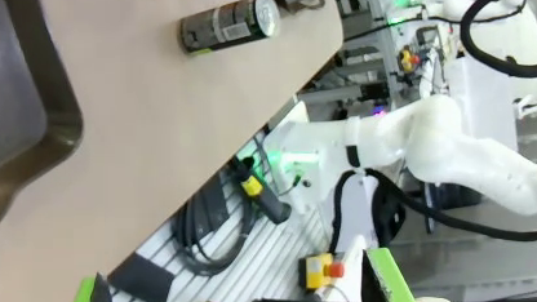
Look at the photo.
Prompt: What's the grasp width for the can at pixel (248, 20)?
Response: 4.7 centimetres

